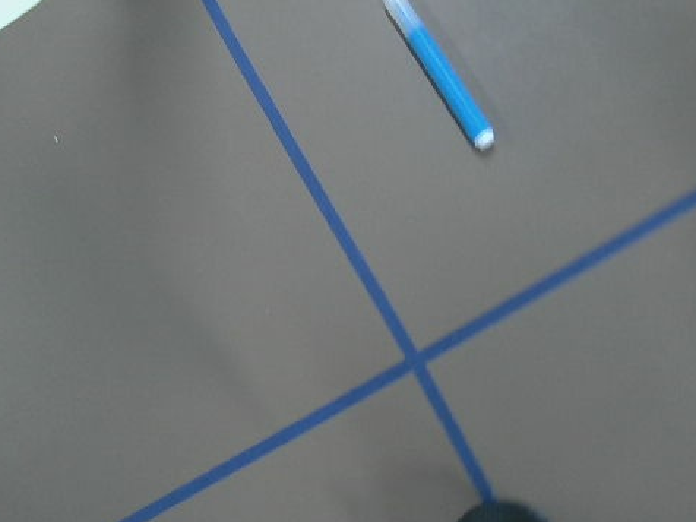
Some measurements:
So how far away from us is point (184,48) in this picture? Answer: About 544 millimetres.
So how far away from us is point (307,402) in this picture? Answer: About 486 millimetres.
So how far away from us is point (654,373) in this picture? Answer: About 441 millimetres.
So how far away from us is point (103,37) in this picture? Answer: About 560 millimetres.
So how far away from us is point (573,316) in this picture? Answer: About 456 millimetres.
